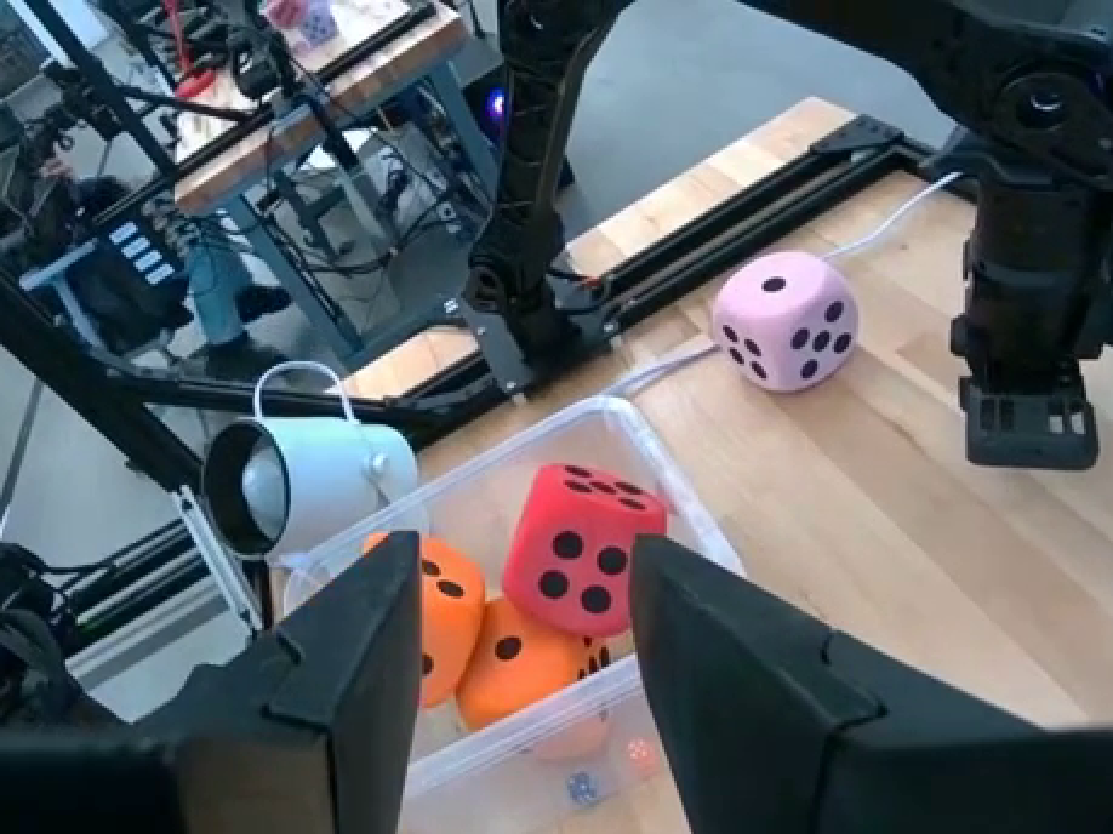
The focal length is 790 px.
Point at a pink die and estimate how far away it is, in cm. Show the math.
Location: (786, 311)
Opposite edges: (740, 272), (836, 368)
Span in the image = sqrt((836 - 740)^2 + (368 - 272)^2) = 136 px
Real span ≈ 10.4 cm
Distance = focal length * real span / span in the image = 790 * 10.4 / 136 = 60.4 cm
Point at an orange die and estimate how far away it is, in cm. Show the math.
Location: (452, 578)
Opposite edges: (452, 549), (452, 692)
Span in the image = 692 - 549 = 143 px
Real span ≈ 8.6 cm
Distance = focal length * real span / span in the image = 790 * 8.6 / 143 = 47.5 cm
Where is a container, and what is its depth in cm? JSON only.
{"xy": [597, 726], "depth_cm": 40.9}
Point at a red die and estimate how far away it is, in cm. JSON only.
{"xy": [588, 517], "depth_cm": 43.8}
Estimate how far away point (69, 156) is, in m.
1.932
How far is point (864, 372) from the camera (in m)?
0.604
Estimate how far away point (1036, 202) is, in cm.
36.6
